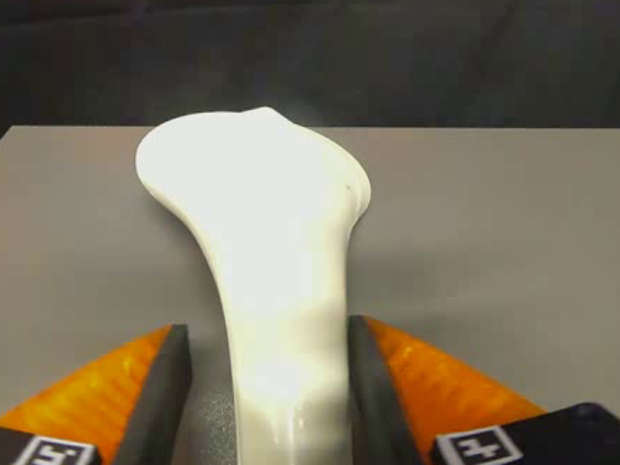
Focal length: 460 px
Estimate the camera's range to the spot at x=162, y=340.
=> About 14.1 centimeters from the camera.
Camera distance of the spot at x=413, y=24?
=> 72.5 centimeters.
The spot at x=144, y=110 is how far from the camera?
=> Depth: 78.1 centimeters.
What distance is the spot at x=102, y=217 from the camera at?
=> 21.7 centimeters from the camera.
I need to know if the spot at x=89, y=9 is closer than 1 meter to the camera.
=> Yes.
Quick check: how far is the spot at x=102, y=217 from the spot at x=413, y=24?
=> roughly 71.5 centimeters
